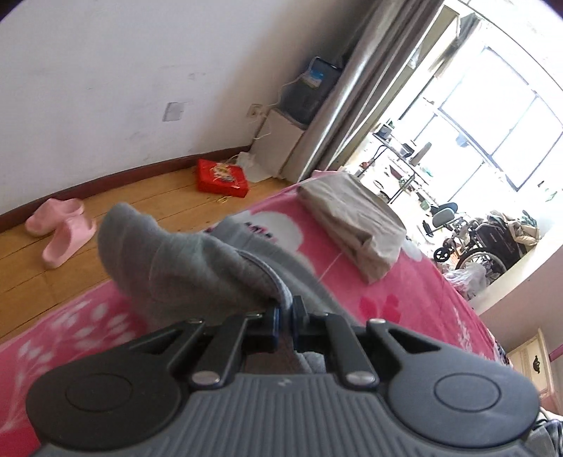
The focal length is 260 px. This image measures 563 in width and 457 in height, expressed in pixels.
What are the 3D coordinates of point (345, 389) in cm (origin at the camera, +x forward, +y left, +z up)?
(5.5, -1.5, -3.5)

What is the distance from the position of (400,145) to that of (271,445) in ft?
6.818

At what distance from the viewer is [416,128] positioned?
2344mm

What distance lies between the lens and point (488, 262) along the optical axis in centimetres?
165.0

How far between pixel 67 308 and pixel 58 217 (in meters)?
0.702

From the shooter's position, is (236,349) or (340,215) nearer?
(236,349)

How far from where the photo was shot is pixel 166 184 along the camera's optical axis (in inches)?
42.65

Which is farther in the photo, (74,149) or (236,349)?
(74,149)

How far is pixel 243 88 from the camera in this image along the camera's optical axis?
1077 mm

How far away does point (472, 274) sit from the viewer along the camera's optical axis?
5.261ft

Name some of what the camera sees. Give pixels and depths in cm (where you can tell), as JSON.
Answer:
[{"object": "folded beige garment", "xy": [355, 225], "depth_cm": 46.0}, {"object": "wheelchair", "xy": [482, 243], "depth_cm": 167.7}, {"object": "pink flowered bedspread", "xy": [405, 292], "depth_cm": 51.1}, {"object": "red box", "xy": [222, 178], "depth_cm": 120.5}, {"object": "grey knit garment", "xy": [165, 260]}]

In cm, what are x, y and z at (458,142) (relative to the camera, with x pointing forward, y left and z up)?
(230.8, -194.7, 111.7)

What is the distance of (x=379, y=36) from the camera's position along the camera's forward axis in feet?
3.348

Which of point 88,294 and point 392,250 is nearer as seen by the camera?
point 88,294

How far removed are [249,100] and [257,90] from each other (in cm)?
6.5

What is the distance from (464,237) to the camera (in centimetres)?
185.9

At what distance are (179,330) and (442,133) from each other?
317.2cm

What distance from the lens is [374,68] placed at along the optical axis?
1183 millimetres
